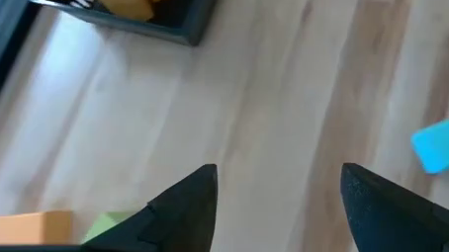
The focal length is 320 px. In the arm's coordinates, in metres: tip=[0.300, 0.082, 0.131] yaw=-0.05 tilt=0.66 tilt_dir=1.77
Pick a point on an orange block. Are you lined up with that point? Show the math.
Orange block: at (33, 228)
Spot straight below the gripper: (304, 201)
Gap right in the picture: about -0.213 m
Gap up in the picture: about -0.021 m
Picture right, in the arm's axes = (cos(yaw), sin(yaw)) = (cos(-0.05), sin(-0.05)) = (0.999, -0.050)
Picture up, in the arm's axes = (-sin(yaw), cos(yaw)) = (0.050, 0.999)
Move = gap right * picture right + gap up * picture up = -0.213 * (0.999, -0.050) + (-0.021) * (0.050, 0.999) = (-0.214, -0.010) m
Goal = tip + move = (0.300, 0.082) + (-0.214, -0.010) = (0.086, 0.072) m
Length of the move = sqrt((-0.214)^2 + (-0.010)^2) = 0.214 m
Lined up (within 0.02 m)? 0.214 >= 0.02, so no
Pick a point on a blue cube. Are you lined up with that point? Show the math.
Blue cube: at (446, 142)
Spot straight below the gripper: (304, 201)
Gap right in the picture: about 0.097 m
Gap up in the picture: about 0.036 m
Picture right, in the arm's axes = (cos(yaw), sin(yaw)) = (cos(-0.05), sin(-0.05)) = (0.999, -0.050)
Picture up, in the arm's axes = (-sin(yaw), cos(yaw)) = (0.050, 0.999)
Move = gap right * picture right + gap up * picture up = 0.097 * (0.999, -0.050) + 0.036 * (0.050, 0.999) = (0.099, 0.031) m
Goal = tip + move = (0.300, 0.082) + (0.099, 0.031) = (0.399, 0.113) m
Length of the move = sqrt(0.099^2 + 0.031^2) = 0.104 m
Lined up (within 0.02 m)? 0.104 >= 0.02, so no
